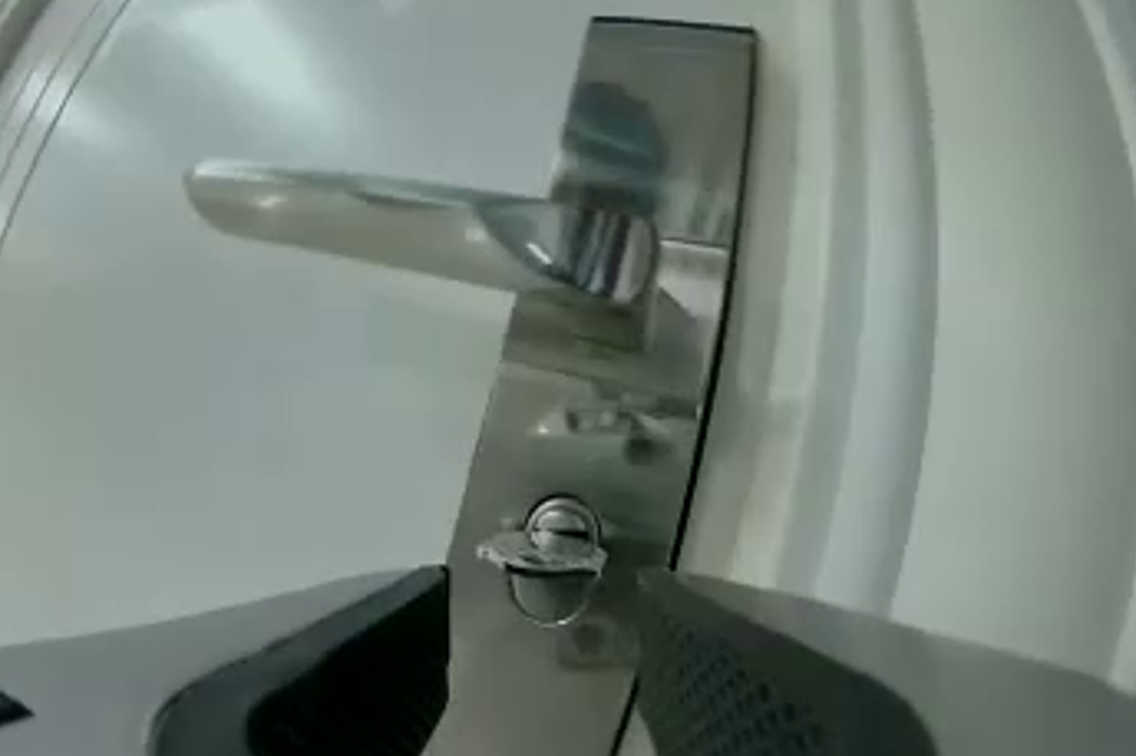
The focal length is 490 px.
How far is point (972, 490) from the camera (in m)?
0.09
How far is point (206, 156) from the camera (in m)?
0.23
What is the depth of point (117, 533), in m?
0.18
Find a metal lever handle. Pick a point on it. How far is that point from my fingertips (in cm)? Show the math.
Where the fingertips would meet: at (499, 560), depth: about 10.7 cm
Metal lever handle: at (579, 255), depth: about 9.9 cm
Forward = object depth - fingertip depth = 9.9 - 10.7 = -0.8 cm
Right of the fingertips: about 1.7 cm
Down from the fingertips: about -6.8 cm
Total distance = sqrt(forward^2 + right^2 + down^2) = sqrt((-0.8)^2 + 1.7^2 + (-6.8)^2) = 7.1 cm
